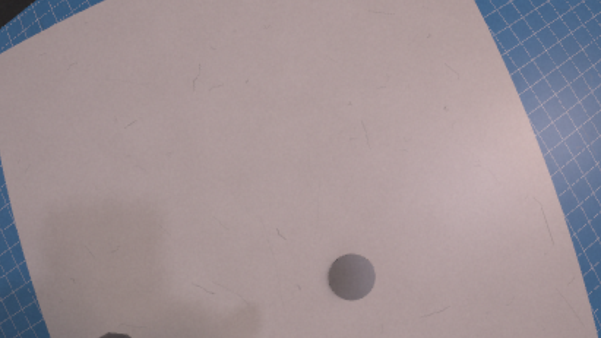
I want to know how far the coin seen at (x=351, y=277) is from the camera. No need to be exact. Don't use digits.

one hundred ninety millimetres

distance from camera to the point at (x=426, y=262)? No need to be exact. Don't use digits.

one hundred ninety-one millimetres

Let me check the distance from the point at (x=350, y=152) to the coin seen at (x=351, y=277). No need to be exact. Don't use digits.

fifty-two millimetres

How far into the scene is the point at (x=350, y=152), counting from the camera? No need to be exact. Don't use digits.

one hundred ninety-seven millimetres

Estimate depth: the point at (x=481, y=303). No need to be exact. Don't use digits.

one hundred eighty-eight millimetres

